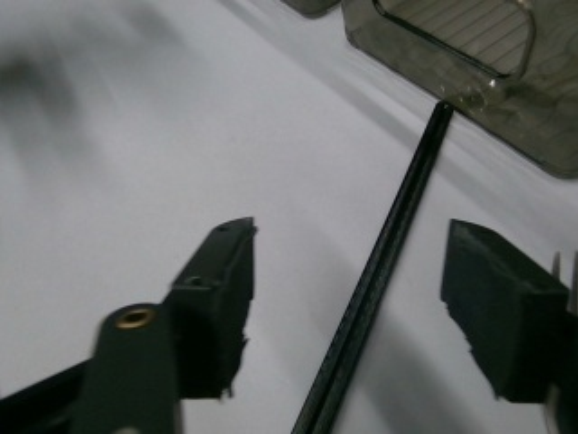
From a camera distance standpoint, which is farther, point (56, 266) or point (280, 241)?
point (56, 266)

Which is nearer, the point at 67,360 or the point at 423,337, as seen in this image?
the point at 423,337

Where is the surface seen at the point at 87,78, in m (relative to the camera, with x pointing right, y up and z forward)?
(-0.139, 0.096, 0.279)

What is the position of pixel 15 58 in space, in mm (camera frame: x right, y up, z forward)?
(-214, 124, 318)

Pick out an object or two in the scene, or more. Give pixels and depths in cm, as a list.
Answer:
- black stick [380, 263]: 15.1 cm

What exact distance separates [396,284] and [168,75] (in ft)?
0.657

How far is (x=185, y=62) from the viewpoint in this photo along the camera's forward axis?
26.1 centimetres

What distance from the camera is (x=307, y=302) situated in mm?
151

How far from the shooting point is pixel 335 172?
7.15 inches

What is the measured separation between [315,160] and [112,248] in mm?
105

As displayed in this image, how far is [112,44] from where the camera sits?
296mm

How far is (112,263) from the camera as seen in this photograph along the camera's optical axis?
18.6 centimetres

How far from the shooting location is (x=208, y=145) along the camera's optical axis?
212 mm

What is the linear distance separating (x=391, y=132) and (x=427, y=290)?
0.081 metres

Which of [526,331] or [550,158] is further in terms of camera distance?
[550,158]

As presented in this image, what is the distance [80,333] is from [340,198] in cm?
12.4

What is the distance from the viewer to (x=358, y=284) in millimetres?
149

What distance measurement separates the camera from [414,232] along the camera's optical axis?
155 millimetres
